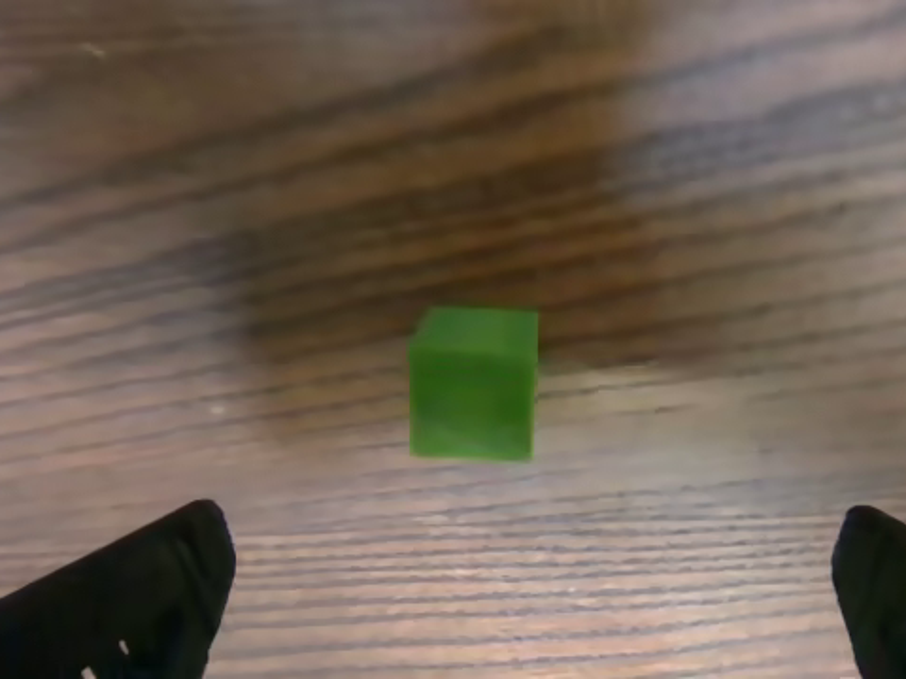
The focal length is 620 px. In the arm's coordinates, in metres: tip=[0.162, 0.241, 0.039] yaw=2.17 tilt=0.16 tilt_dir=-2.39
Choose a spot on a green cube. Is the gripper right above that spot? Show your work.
Green cube: pixel (476, 383)
Spot straight below the gripper: (543, 443)
Error right in the image ≈ -0.014 m
Error up in the image ≈ 0.013 m
Image right, in the arm's axes = (cos(yaw), sin(yaw)) = (cos(2.17), sin(2.17)) = (-0.564, 0.826)
Image up, in the arm's axes = (-sin(yaw), cos(yaw)) = (-0.826, -0.564)
Move = error right * image right + error up * image up = -0.014 * (-0.564, 0.826) + 0.013 * (-0.826, -0.564) = (-0.003, -0.019) m
Target = tip + move = (0.162, 0.241) + (-0.003, -0.019) = (0.159, 0.222) m
Length of the move = sqrt((-0.003)^2 + (-0.019)^2) = 0.019 m
Lined up (within 0.02 m)? 0.019 < 0.02, so yes
